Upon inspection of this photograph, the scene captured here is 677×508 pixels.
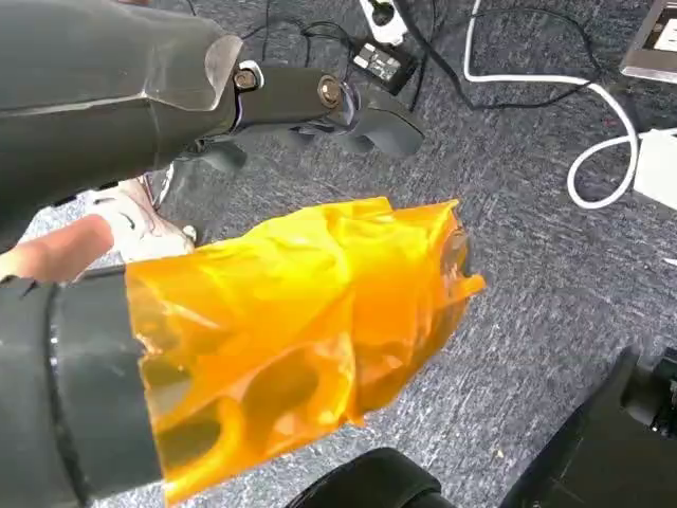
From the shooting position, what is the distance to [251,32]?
966 millimetres

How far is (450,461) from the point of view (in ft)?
2.069

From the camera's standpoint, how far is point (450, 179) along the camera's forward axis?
2.273 feet

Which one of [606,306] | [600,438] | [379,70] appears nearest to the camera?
[600,438]

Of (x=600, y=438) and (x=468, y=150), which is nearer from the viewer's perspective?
(x=600, y=438)

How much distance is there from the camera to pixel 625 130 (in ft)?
1.919

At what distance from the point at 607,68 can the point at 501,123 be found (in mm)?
138

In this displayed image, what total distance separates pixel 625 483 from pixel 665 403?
0.293 feet

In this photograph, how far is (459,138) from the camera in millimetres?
694

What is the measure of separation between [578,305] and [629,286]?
5.8 cm

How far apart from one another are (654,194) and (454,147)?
0.849 ft

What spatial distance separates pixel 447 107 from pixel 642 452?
64.2cm

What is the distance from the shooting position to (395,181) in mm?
741

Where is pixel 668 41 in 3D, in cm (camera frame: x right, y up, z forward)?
(39.9, 25.8, 57.9)

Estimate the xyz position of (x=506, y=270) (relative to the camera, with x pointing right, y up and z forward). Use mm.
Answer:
(224, -22, 629)

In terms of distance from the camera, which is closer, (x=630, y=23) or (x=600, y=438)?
(x=600, y=438)

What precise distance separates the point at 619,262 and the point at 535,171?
155mm

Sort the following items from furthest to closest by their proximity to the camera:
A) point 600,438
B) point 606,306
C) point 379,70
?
point 379,70 > point 606,306 > point 600,438

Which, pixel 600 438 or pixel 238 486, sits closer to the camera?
pixel 600 438

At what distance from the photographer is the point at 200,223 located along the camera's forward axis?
95.4 centimetres

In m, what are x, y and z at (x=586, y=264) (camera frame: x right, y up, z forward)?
(0.304, -0.013, 0.580)

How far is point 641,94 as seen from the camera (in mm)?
584

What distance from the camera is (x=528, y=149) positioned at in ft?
2.096
